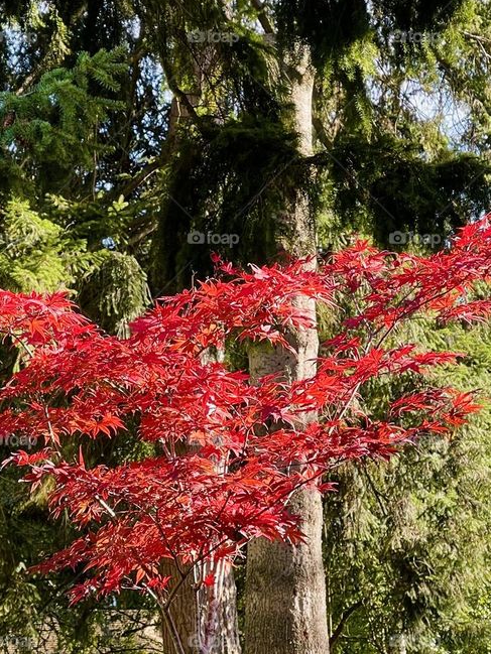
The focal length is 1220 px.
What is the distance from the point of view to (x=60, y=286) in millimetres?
9611

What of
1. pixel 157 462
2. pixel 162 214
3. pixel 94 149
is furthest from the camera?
pixel 162 214

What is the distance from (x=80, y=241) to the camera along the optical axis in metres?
10.5

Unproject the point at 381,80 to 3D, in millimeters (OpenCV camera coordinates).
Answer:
(1358, -2468, 12386)

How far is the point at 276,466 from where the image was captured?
18.5 feet

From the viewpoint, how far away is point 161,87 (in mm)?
10880

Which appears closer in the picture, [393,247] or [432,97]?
[393,247]

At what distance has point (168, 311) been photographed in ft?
18.1

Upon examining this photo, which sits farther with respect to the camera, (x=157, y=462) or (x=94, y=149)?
(x=94, y=149)

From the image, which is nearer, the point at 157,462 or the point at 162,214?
the point at 157,462

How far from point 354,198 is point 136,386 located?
404 centimetres

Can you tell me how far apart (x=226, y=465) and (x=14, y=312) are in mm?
1221

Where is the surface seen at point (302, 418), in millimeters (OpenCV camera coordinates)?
(422, 677, 8974)

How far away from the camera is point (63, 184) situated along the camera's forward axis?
8.44 meters

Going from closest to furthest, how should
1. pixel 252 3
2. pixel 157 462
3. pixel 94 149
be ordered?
pixel 157 462, pixel 94 149, pixel 252 3

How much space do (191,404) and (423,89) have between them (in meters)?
8.09

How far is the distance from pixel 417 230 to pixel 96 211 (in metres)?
3.40

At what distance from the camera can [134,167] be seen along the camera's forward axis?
12861 mm

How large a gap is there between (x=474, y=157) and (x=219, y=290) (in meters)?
4.17

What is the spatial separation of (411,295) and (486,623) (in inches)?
365

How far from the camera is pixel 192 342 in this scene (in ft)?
18.0

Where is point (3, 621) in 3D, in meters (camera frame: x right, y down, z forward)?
(-3.12, 3.80, 15.47)

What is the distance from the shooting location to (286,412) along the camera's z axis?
214 inches
